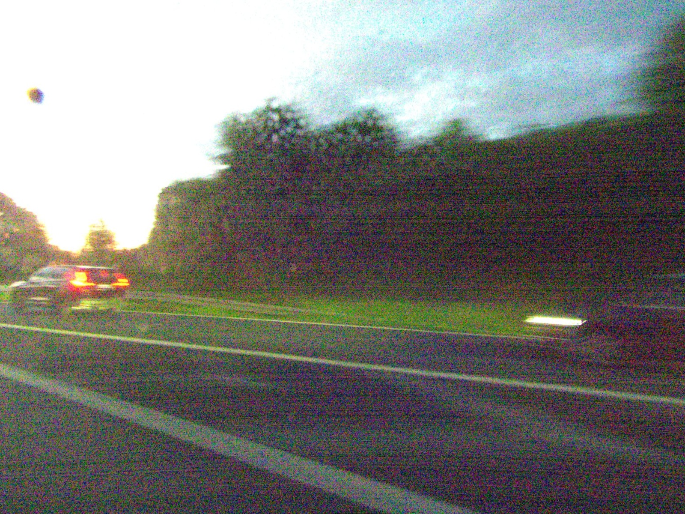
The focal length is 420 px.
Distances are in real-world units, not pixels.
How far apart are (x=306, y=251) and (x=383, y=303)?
257 inches

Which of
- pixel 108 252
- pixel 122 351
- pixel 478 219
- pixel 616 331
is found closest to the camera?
pixel 616 331

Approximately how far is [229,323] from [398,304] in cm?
585

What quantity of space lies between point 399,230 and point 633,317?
11.9m

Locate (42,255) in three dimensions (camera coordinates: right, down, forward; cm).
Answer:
(-4180, -24, 5974)

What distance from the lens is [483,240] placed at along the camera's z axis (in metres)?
16.1

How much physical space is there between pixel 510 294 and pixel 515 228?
9.69 ft

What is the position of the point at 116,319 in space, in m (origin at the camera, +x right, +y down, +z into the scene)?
(-6.86, 1.84, 12.93)

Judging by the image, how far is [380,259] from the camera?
1893 cm

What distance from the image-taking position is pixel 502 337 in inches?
391

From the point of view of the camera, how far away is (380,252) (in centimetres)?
1941

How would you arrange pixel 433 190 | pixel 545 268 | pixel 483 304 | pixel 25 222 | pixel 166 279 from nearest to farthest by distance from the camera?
pixel 483 304, pixel 545 268, pixel 433 190, pixel 166 279, pixel 25 222

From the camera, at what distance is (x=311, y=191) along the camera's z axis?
2145 centimetres

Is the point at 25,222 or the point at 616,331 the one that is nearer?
the point at 616,331

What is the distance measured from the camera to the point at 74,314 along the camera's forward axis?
13.7 meters

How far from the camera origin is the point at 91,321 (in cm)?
1231

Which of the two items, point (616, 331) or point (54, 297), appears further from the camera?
point (54, 297)

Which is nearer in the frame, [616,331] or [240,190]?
[616,331]

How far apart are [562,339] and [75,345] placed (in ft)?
29.2

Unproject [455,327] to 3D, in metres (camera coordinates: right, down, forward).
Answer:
(3.09, 1.87, 11.37)

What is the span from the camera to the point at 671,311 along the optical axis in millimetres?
6074

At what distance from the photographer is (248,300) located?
17.3 m

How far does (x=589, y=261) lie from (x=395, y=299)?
7.07 m
